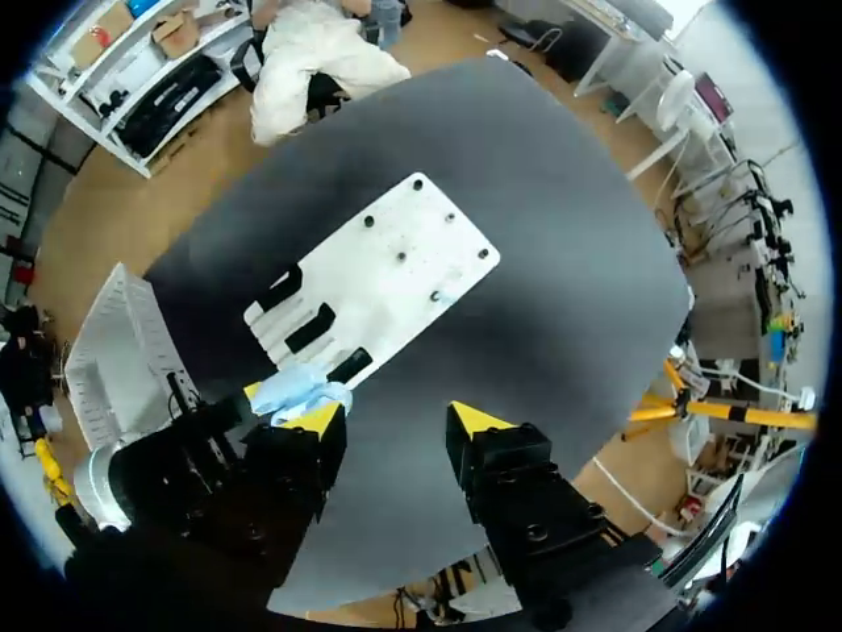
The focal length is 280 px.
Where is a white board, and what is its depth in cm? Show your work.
Location: (411, 253)
Opposite edges: (328, 239), (412, 338)
Span in the image = √((412 - 328)² + (338 - 239)²) = 130 px
Actual span ≈ 15.8 cm
Depth = focal length × actual span / span in the image = 280 × 15.8 / 130 = 34.0 cm
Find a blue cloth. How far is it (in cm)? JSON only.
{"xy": [299, 389], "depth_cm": 13.6}
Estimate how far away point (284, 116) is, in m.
0.695
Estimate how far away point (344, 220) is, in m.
0.336
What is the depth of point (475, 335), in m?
0.326
